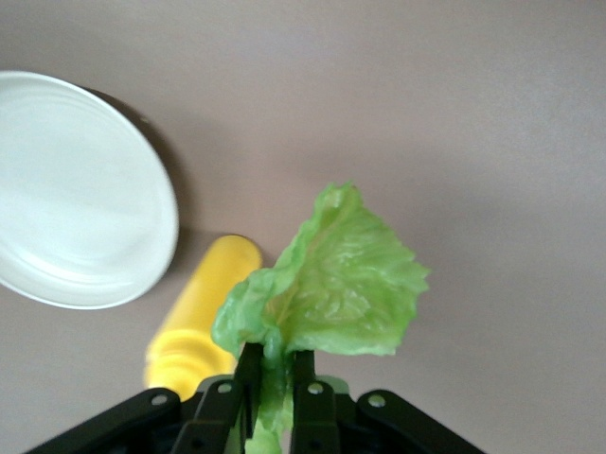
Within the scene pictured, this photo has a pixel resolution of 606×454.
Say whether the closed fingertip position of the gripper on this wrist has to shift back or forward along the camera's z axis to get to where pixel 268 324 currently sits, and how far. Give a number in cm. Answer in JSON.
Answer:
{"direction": "back", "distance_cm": 2.5}

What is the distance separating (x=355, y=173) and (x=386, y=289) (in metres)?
0.162

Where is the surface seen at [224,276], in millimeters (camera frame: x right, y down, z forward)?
(-58, 35, 266)

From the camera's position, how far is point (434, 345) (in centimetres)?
36.1

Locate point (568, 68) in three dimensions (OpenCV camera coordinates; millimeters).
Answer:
(189, -115, 261)

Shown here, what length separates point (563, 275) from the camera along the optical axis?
32.6 centimetres

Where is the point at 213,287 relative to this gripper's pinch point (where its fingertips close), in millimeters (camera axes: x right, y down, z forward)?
(-51, -20, 84)

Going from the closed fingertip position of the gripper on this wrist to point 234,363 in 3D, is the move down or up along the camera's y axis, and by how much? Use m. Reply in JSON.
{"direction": "down", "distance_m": 0.020}

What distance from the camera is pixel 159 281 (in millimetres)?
343

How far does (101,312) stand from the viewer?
36.0 cm

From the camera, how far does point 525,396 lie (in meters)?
0.382

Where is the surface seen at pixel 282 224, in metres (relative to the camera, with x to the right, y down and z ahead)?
(-0.019, -0.003, 0.316)

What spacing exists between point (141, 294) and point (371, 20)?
30.7 centimetres

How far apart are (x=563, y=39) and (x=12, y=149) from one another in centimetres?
42.4

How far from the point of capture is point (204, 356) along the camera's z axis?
20.0 cm

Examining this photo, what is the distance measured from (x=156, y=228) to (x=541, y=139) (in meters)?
0.315

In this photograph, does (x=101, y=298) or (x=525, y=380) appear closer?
(x=101, y=298)

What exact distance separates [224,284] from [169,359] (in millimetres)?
76

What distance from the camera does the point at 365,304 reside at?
0.482ft

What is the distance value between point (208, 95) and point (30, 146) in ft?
0.500

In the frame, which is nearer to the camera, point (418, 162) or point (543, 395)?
point (418, 162)

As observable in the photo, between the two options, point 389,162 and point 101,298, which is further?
point 101,298

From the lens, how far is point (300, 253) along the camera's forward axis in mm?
144

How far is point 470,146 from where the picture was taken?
284 millimetres

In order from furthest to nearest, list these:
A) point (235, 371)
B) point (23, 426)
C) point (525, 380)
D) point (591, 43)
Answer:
point (23, 426)
point (525, 380)
point (591, 43)
point (235, 371)

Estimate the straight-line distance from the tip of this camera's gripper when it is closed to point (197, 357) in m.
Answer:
0.059

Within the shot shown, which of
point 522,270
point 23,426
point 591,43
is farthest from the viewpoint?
point 23,426
